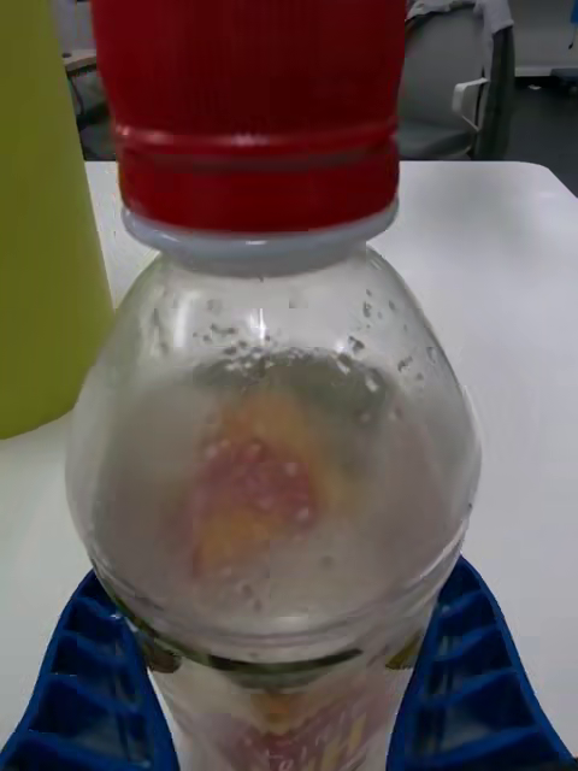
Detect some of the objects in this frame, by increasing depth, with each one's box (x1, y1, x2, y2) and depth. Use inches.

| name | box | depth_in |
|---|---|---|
| yellow-green cylinder | [0, 0, 112, 439] | 10.4 |
| gray office chair | [397, 5, 515, 160] | 88.2 |

